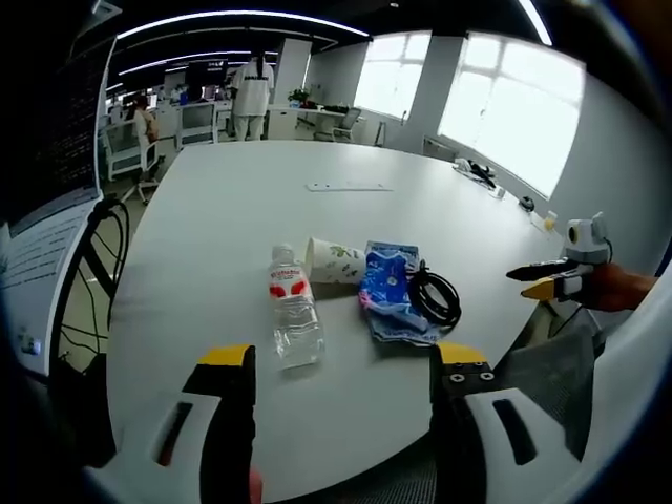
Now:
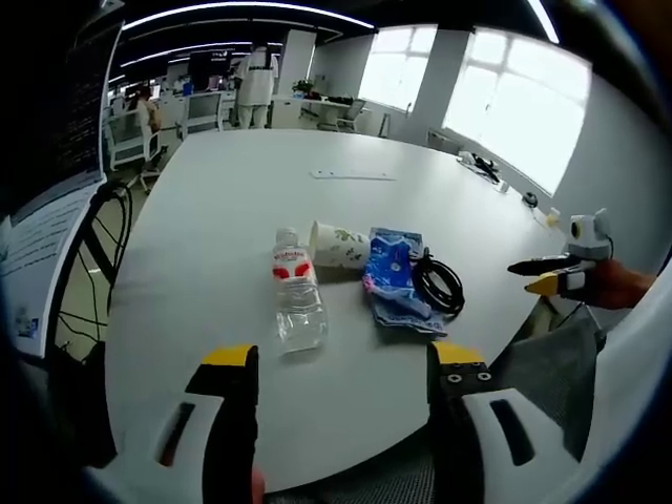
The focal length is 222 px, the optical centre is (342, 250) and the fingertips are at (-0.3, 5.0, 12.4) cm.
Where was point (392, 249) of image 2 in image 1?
[388, 263]
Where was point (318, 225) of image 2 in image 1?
[314, 241]
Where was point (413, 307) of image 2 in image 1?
[409, 321]
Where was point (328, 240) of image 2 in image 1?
[323, 258]
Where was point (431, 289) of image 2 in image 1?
[427, 302]
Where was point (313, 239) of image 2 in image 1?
[309, 256]
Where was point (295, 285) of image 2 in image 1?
[292, 303]
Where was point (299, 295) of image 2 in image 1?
[296, 313]
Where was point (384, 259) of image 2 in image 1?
[381, 274]
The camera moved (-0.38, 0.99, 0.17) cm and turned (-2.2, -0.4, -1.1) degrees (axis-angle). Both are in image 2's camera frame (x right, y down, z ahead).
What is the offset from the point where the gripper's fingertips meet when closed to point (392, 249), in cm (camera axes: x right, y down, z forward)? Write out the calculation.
In image 1: (388, 263)
Lens distortion: small
Corrected for the turn = (388, 263) rotated by (2.2, 0.4, 1.1) degrees = (389, 255)
Parallax in y = 255 − 249 = 6 px, too small to triangulate
Depth by eye ≈ 36.6 cm
Right of the camera = (x − centre x) × depth ÷ focal length = (392 − 342) × 36.6 ÷ 222 = 8.2 cm
Down from the camera = (y − centre y) × depth ÷ focal length = (249 − 250) × 36.6 ÷ 222 = -0.2 cm
Offset = (right, down, depth) − fingertips = (8.2, -0.2, 36.6) − (-0.3, 5.0, 12.4) = (8.5, -5.2, 24.2) cm
Is that point where the fingertips would close? no
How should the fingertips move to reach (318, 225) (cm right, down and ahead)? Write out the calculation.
In image 1: (314, 241)
Lens distortion: small
Corrected for the turn = (314, 241) rotated by (2.2, 0.4, 1.1) degrees = (316, 232)
Parallax in y = 232 − 225 = 7 px, too small to triangulate
Depth by eye ≈ 29.9 cm
Right of the camera = (x − centre x) × depth ÷ focal length = (318 − 342) × 29.9 ÷ 222 = -3.2 cm
Down from the camera = (y − centre y) × depth ÷ focal length = (225 − 250) × 29.9 ÷ 222 = -3.4 cm
Offset = (right, down, depth) − fingertips = (-3.2, -3.4, 29.9) − (-0.3, 5.0, 12.4) = (-2.9, -8.4, 17.5) cm
Is that point where the fingertips would close? no
